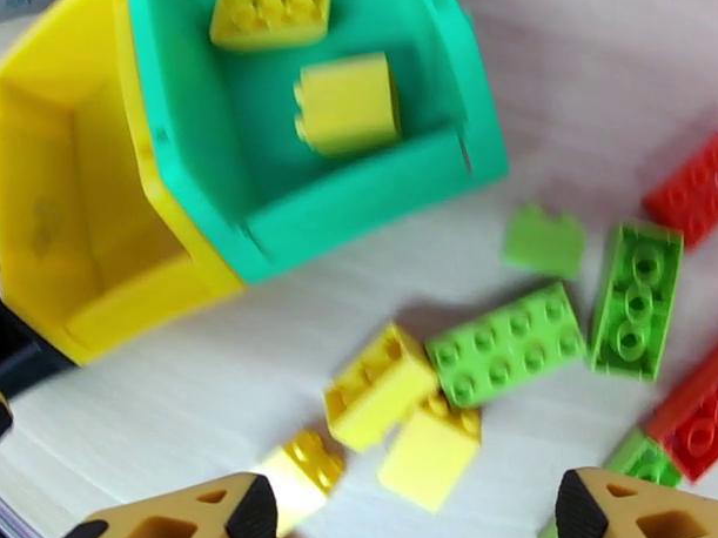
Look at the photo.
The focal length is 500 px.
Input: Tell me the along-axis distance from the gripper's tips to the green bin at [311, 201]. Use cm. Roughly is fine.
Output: Only counting the approach direction, the green bin at [311, 201] is forward of the fingertip plane by 12 cm.
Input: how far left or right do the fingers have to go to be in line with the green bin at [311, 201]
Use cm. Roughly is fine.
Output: The left/right displacement of the green bin at [311, 201] relative to the tool tip is 4 cm to the left.
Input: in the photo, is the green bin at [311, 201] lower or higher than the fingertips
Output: The green bin at [311, 201] is higher in the photo.
